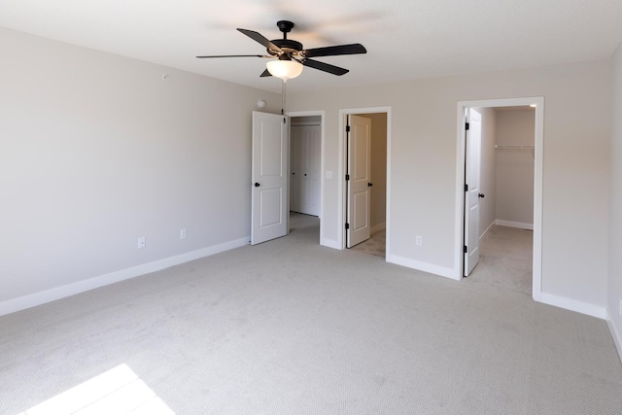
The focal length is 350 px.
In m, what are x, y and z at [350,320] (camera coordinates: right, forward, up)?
(0.34, 3.02, -0.97)

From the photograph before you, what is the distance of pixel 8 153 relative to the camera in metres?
2.95

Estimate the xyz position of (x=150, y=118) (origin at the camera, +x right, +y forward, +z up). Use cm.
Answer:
(-182, 398, 101)

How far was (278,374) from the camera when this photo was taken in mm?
2258

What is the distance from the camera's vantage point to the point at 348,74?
4137mm

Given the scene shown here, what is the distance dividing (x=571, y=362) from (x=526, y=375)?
442 mm

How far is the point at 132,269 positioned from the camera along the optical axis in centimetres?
398

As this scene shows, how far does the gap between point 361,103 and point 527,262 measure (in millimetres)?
3081

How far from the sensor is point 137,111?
12.6ft

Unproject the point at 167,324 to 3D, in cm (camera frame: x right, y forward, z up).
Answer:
(-119, 290, -97)

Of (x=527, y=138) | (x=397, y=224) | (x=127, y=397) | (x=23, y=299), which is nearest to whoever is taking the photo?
(x=127, y=397)

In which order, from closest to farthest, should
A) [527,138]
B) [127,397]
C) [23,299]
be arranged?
[127,397]
[23,299]
[527,138]

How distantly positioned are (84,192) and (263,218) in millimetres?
2581

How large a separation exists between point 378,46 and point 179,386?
300 centimetres

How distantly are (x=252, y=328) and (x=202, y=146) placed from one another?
2699 millimetres

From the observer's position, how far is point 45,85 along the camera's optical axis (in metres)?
3.14

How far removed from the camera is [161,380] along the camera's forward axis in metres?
2.18

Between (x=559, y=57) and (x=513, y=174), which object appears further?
(x=513, y=174)

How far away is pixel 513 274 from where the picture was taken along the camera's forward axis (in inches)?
166

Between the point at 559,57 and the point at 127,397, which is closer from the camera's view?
the point at 127,397

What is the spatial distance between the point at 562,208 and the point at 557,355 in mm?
1478

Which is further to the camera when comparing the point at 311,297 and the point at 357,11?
the point at 311,297

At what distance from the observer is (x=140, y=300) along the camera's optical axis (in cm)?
335
